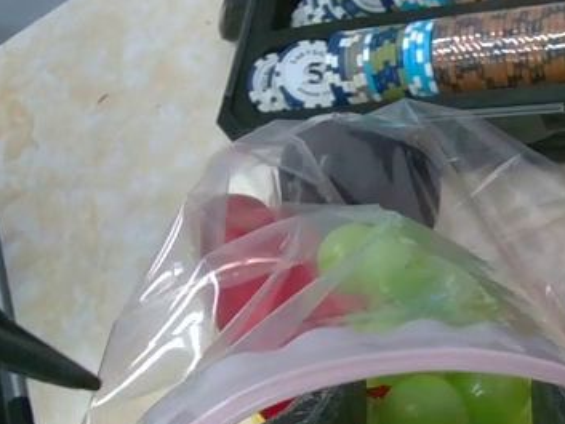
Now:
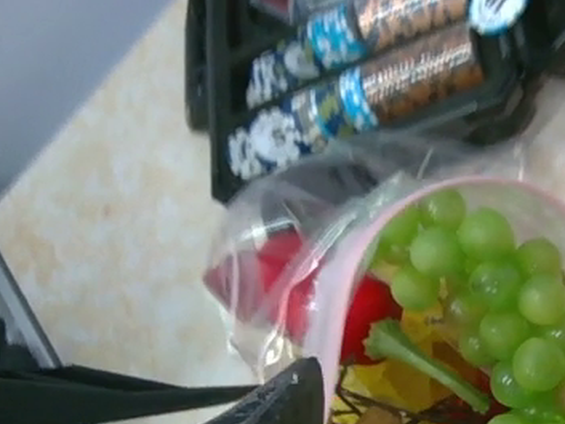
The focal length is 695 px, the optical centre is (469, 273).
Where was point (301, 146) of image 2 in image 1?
[338, 92]
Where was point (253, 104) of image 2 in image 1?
[298, 25]
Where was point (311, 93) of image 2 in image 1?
[368, 33]
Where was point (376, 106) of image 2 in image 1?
[442, 71]
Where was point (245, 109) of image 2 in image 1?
[286, 28]
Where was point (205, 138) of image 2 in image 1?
[232, 49]
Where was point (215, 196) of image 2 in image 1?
[221, 122]
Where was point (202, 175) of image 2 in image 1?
[217, 90]
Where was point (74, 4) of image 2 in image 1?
out of view
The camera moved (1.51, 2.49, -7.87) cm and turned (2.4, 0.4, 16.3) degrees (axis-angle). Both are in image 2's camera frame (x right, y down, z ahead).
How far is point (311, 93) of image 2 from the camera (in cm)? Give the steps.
In image 1: (368, 33)
Lens distortion: small
With the camera's turn undone = (368, 33) rotated by (-2.4, -0.4, -16.3) degrees = (306, 102)
Parallax in y = 102 - 93 = 9 px, too small to triangulate
Depth by eye ≈ 41.1 cm
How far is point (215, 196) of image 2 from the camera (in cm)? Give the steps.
In image 1: (221, 122)
Lens distortion: small
With the camera's turn undone = (221, 122) rotated by (-2.4, -0.4, -16.3) degrees = (189, 227)
Parallax in y = 227 - 196 = 31 px
Pixels from centre = 227 - 273 = -46 px
Depth = (focal length × move down - pixels from centre × move ahead) / parallax = (695 × 2.49 - (-46) × (-7.87)) / 31 = (1730.55 - 362.02) / 31 = 1368.53 / 31 = 44.1 cm
